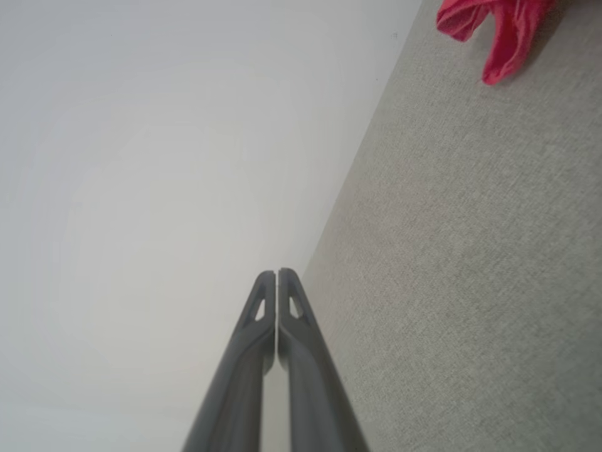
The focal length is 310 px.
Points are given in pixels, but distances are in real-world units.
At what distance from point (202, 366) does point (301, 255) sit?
1.427 ft

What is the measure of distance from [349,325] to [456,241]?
0.141m

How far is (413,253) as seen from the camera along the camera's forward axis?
23.7cm

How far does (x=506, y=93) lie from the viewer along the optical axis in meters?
0.189

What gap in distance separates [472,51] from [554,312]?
180 millimetres

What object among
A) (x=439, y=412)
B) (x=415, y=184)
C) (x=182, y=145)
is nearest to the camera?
(x=439, y=412)

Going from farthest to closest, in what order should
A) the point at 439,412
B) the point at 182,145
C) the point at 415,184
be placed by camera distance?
the point at 182,145
the point at 415,184
the point at 439,412

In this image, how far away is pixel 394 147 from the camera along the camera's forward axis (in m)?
0.303

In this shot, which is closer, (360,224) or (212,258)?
(360,224)

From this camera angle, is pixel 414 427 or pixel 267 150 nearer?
pixel 414 427

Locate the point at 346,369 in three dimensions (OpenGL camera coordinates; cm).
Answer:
(4.1, -13.2, -29.0)

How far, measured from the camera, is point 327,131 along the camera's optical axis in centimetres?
57.9

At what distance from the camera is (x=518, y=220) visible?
16.6 centimetres

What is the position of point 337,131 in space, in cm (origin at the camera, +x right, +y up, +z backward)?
(6.6, 17.5, -58.1)

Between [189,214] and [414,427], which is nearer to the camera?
[414,427]

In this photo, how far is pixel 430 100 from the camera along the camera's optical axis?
263 mm

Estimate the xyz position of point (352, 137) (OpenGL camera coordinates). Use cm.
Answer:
(9.6, 16.4, -58.9)

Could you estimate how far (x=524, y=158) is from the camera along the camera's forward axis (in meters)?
0.170

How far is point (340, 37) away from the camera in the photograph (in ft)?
1.663

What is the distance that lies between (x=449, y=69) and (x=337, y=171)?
0.375 metres

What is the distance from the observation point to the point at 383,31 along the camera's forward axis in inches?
20.07

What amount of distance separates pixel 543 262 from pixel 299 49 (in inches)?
19.06

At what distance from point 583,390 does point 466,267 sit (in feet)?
0.250
